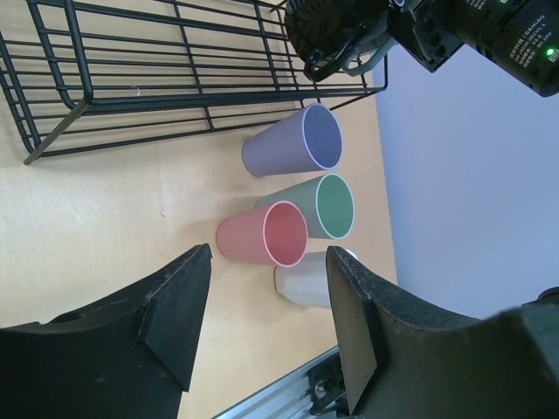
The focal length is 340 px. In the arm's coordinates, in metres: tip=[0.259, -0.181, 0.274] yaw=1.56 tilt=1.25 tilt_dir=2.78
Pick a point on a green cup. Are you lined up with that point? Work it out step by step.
Green cup: pixel (333, 200)
Spot straight below the gripper: (77, 270)
Gap right in the image ≈ 0.286 m
Gap up in the image ≈ 0.104 m
Image right, in the arm's axes = (cos(yaw), sin(yaw)) = (cos(1.56), sin(1.56)) = (0.011, 1.000)
Image up, in the arm's axes = (-sin(yaw), cos(yaw)) = (-1.000, 0.011)
Move = gap right · image right + gap up · image up = 0.286 · (0.011, 1.000) + 0.104 · (-1.000, 0.011) = (-0.101, 0.287) m
New position = tip + move = (0.259, -0.181) + (-0.101, 0.287) = (0.158, 0.106) m
Distance to move = √((-0.101)² + 0.287²) = 0.304 m
Lined up (within 0.02 m)? 0.304 ≥ 0.02, so no
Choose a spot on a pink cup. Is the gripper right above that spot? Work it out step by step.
Pink cup: pixel (258, 237)
Spot straight below the gripper: (77, 270)
Gap right in the image ≈ 0.153 m
Gap up in the image ≈ 0.039 m
Image right, in the arm's axes = (cos(yaw), sin(yaw)) = (cos(1.56), sin(1.56)) = (0.011, 1.000)
Image up, in the arm's axes = (-sin(yaw), cos(yaw)) = (-1.000, 0.011)
Move = gap right · image right + gap up · image up = 0.153 · (0.011, 1.000) + 0.039 · (-1.000, 0.011) = (-0.037, 0.153) m
New position = tip + move = (0.259, -0.181) + (-0.037, 0.153) = (0.222, -0.028) m
Distance to move = √((-0.037)² + 0.153²) = 0.157 m
Lined up (within 0.02 m)? 0.157 ≥ 0.02, so no
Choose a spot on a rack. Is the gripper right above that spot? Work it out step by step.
Rack: pixel (181, 69)
Spot straight below the gripper: (77, 270)
Gap right in the image ≈ 0.088 m
Gap up in the image ≈ 0.258 m
Image right, in the arm's axes = (cos(yaw), sin(yaw)) = (cos(1.56), sin(1.56)) = (0.011, 1.000)
Image up, in the arm's axes = (-sin(yaw), cos(yaw)) = (-1.000, 0.011)
Move = gap right · image right + gap up · image up = 0.088 · (0.011, 1.000) + 0.258 · (-1.000, 0.011) = (-0.257, 0.091) m
New position = tip + move = (0.259, -0.181) + (-0.257, 0.091) = (0.002, -0.090) m
Distance to move = √((-0.257)² + 0.091²) = 0.273 m
Lined up (within 0.02 m)? 0.273 ≥ 0.02, so no
